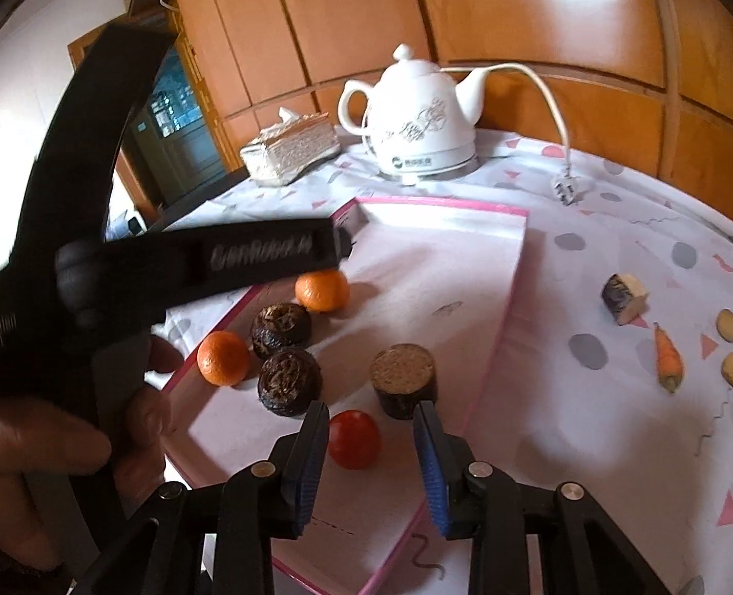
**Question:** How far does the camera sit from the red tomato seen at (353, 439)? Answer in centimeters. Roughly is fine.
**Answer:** 14

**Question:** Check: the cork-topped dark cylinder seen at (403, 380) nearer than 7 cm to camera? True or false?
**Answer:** False.

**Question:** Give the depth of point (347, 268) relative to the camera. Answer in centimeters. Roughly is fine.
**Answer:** 29

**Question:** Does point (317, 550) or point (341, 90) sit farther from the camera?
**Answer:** point (341, 90)

